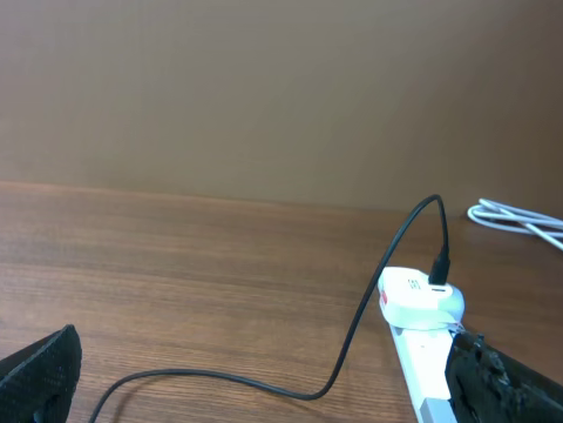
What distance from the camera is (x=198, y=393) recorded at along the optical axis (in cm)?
29.8

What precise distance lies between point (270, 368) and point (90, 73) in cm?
50.1

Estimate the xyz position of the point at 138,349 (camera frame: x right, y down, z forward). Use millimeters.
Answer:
(-127, 122, 331)

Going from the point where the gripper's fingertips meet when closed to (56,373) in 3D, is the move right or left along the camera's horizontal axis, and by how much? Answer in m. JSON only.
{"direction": "left", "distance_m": 0.046}

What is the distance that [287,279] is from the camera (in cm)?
44.9

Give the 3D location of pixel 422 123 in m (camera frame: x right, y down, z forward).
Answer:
(0.218, -0.135, 0.597)

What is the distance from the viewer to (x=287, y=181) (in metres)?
0.638

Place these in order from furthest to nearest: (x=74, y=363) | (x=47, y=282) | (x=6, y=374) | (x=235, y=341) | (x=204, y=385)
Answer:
(x=47, y=282) → (x=235, y=341) → (x=204, y=385) → (x=74, y=363) → (x=6, y=374)

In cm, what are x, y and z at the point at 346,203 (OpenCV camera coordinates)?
(11.0, -1.3, 65.7)

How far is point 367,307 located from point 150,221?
12.82 inches

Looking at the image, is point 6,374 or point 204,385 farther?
point 204,385

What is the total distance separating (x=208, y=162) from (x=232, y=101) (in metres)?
0.109

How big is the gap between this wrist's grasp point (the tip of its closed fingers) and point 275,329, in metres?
0.288

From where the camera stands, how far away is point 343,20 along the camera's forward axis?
0.531 meters

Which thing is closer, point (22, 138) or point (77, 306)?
point (77, 306)

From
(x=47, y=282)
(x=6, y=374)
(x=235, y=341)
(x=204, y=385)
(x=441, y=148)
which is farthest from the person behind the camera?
(x=441, y=148)

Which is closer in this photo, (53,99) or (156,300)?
(156,300)

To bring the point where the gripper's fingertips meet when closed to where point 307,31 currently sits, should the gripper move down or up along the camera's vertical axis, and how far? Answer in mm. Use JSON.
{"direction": "up", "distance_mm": 289}

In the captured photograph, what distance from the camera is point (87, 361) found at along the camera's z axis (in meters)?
0.314

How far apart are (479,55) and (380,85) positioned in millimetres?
141

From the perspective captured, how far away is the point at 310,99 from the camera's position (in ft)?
1.902

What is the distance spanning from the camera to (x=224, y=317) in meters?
0.380

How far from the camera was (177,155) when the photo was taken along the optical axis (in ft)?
2.030

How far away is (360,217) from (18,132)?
22.77 inches

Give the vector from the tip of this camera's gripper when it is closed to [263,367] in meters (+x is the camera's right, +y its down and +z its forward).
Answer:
(-0.012, 0.099, 0.233)

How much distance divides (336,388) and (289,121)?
40.0 centimetres

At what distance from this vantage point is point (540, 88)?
573 mm
